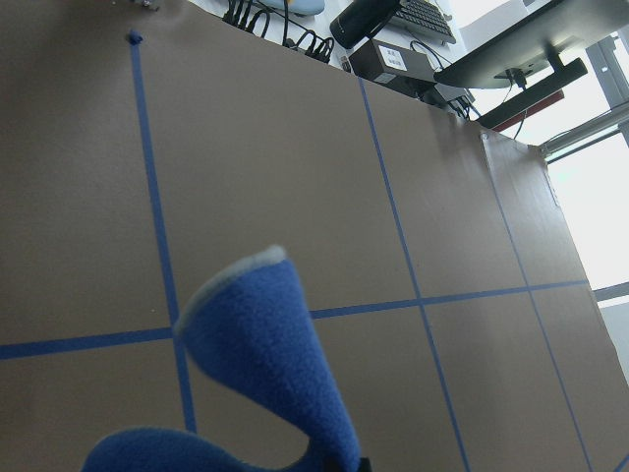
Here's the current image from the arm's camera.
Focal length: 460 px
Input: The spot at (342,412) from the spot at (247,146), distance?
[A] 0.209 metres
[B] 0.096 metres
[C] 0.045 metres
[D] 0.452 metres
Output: D
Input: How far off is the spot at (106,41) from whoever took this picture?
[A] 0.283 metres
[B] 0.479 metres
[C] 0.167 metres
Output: B
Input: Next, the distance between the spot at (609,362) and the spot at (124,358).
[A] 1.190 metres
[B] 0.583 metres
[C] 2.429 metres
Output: A
